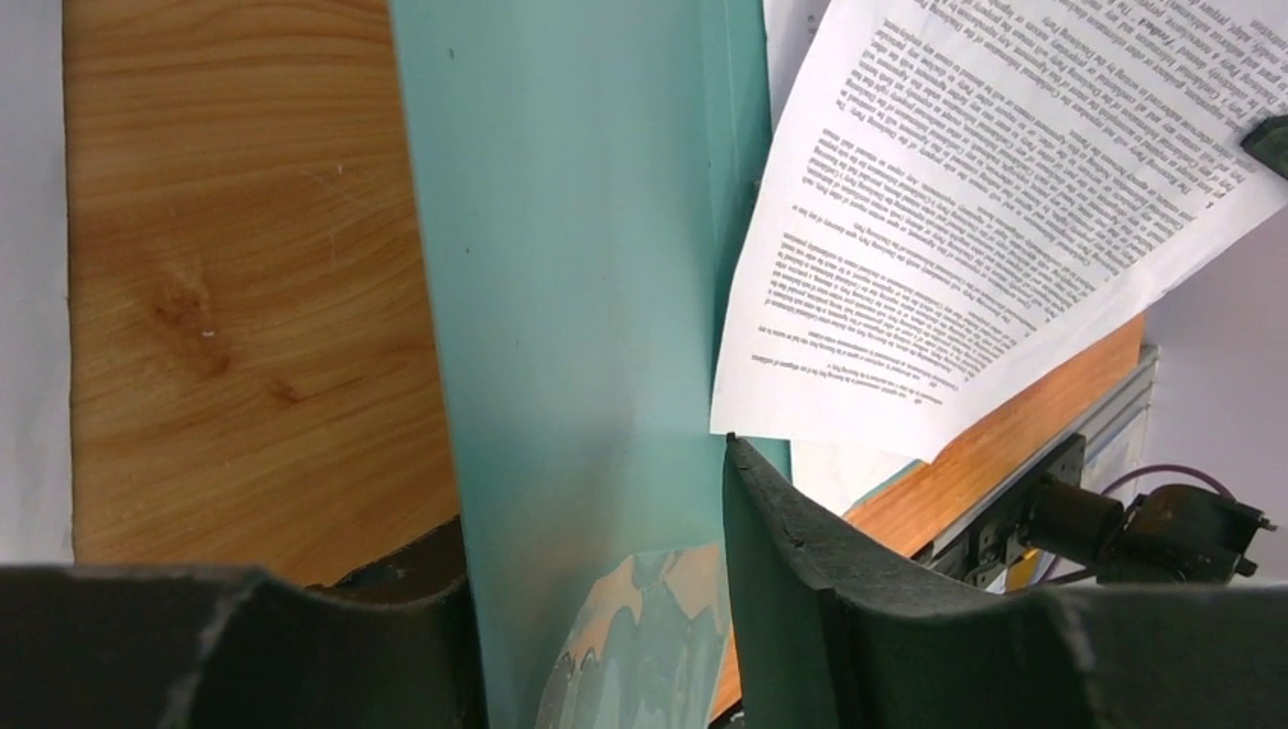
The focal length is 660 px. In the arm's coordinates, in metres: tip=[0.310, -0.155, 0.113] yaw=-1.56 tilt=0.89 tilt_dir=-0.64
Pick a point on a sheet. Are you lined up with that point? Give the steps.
Sheet: at (34, 170)
Where the gripper would land if lowered vertically: (470, 364)
Error right in the picture ≈ -0.105 m
Error up in the picture ≈ 0.060 m
Picture right, in the arm's axes = (cos(yaw), sin(yaw)) = (cos(-1.56), sin(-1.56)) = (0.011, -1.000)
Picture up, in the arm's axes = (-sin(yaw), cos(yaw)) = (1.000, 0.011)
Move = error right × picture right + error up × picture up = -0.105 × (0.011, -1.000) + 0.060 × (1.000, 0.011) = (0.059, 0.106) m
New position = tip + move = (0.310, -0.155) + (0.059, 0.106) = (0.369, -0.049) m
Distance to move = √(0.059² + 0.106²) = 0.121 m
Lined up (within 0.02 m)? 0.121 ≥ 0.02, so no
